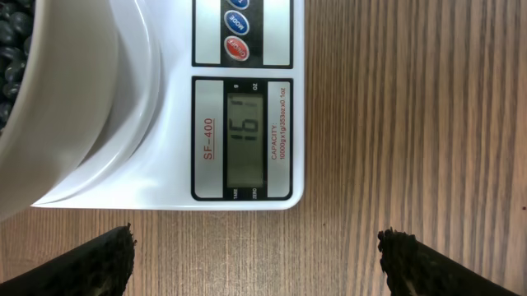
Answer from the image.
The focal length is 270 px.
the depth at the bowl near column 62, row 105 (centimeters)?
7.9 centimeters
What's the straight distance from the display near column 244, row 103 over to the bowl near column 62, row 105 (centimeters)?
8.5 centimeters
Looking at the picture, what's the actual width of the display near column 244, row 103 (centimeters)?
1.9 centimeters
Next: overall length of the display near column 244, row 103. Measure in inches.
2.0 inches
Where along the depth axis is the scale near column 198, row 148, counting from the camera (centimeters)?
14.6 centimeters
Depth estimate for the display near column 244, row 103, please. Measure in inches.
5.8 inches
